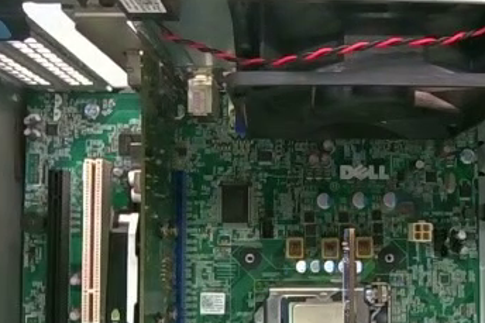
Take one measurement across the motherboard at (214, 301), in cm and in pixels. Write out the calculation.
True size ≈ 24.3 cm
Edges: (23, 304), (479, 298)
Apparent size = √((479 - 23)² + (304 - 298)²) = 456 px
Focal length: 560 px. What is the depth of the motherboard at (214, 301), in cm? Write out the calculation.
Distance = focal length · true size / apparent size = 560 · 24.3 / 456 = 29.8 cm
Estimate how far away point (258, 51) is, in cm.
16.3
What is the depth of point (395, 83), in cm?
16.1
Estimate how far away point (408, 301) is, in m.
0.304
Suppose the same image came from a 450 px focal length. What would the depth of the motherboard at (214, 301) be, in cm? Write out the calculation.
Distance = focal length · true size / apparent size = 450 · 24.3 / 456 = 24.0 cm
